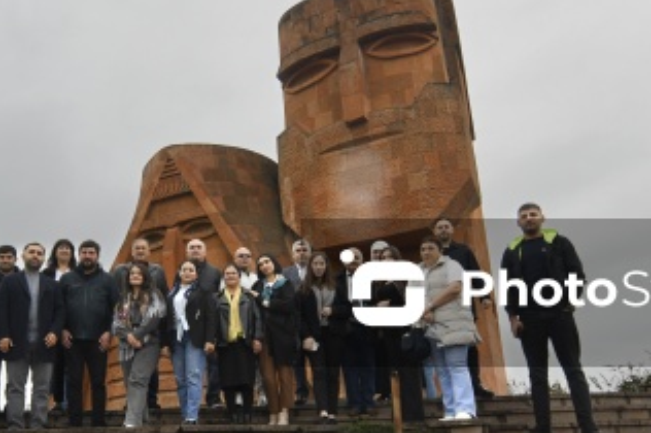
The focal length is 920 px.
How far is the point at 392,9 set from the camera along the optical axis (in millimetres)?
13795

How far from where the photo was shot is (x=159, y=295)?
8178 mm

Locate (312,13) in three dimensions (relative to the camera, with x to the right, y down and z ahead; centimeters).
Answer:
(-21, -323, 1448)

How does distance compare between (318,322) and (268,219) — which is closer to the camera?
(318,322)

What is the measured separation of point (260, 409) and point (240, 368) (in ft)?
5.51

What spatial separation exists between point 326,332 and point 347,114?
558 centimetres

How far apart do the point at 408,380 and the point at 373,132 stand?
5.84 m

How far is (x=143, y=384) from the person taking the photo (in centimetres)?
801

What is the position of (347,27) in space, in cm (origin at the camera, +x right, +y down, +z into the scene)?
(33, -289, 1402)

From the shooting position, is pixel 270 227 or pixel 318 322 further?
pixel 270 227

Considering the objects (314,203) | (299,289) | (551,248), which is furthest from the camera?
(314,203)

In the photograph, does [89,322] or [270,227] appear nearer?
[89,322]

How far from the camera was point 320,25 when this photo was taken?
14322mm

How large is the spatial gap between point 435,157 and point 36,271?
256 inches

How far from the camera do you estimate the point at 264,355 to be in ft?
27.5

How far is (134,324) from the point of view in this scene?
8041 mm

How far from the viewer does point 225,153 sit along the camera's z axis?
15.6m

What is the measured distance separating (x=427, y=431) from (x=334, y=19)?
8203mm

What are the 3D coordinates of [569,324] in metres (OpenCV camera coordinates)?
(1.87, 0.82, 7.37)

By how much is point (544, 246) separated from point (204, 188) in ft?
27.5

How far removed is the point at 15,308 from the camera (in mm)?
7968

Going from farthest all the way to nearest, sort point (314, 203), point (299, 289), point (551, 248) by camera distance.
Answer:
point (314, 203) → point (299, 289) → point (551, 248)

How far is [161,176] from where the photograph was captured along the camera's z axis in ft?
50.9
